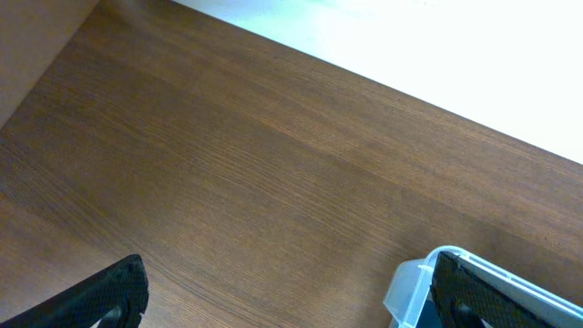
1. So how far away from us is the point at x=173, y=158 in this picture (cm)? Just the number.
46.0
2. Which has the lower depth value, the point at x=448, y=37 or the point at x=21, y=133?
point at x=448, y=37
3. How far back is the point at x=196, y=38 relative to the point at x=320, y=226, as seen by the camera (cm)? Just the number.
8.4
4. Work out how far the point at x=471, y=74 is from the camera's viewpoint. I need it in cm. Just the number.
39.1
